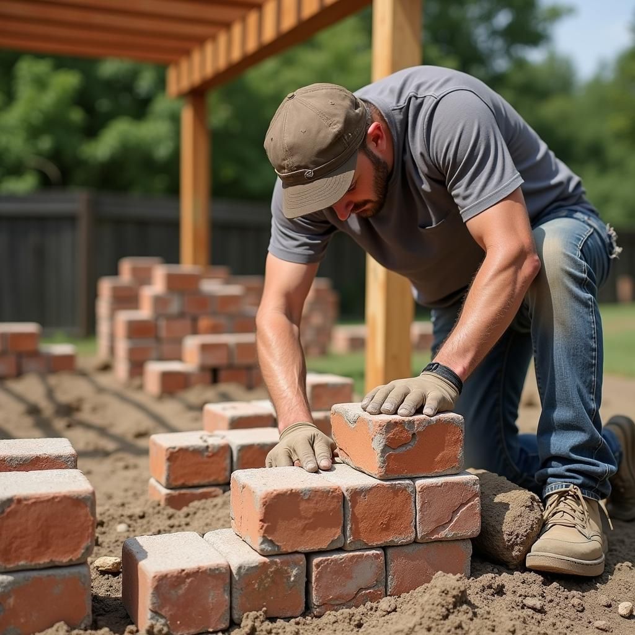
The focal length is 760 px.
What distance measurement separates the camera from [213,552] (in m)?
2.16

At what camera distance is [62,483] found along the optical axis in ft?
6.64

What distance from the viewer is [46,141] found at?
45.9 feet

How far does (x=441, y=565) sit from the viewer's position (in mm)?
2318

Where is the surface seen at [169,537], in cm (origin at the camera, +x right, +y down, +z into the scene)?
(-44, 66, 227)

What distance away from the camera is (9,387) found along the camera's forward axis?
612cm

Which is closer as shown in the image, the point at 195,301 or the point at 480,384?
the point at 480,384

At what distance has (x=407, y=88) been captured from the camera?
271 centimetres

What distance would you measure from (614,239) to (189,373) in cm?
393

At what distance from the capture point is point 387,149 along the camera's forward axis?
105 inches

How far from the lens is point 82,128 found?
15664mm

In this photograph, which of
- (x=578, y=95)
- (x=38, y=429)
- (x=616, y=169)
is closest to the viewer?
(x=38, y=429)

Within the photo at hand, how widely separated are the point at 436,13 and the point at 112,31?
1740 centimetres

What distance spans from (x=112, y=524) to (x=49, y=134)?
495 inches

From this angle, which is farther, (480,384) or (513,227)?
(480,384)

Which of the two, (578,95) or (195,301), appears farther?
(578,95)

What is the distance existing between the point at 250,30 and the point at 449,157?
168 inches

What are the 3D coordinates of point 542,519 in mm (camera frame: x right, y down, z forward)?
(721, 649, 2441)

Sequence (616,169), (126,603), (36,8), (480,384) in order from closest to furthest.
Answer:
(126,603) → (480,384) → (36,8) → (616,169)

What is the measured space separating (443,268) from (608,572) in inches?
48.9

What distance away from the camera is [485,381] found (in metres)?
3.22

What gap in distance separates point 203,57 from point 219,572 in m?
6.22

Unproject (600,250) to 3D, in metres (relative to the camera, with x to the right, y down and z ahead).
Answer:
(1.03, -0.24, 2.77)
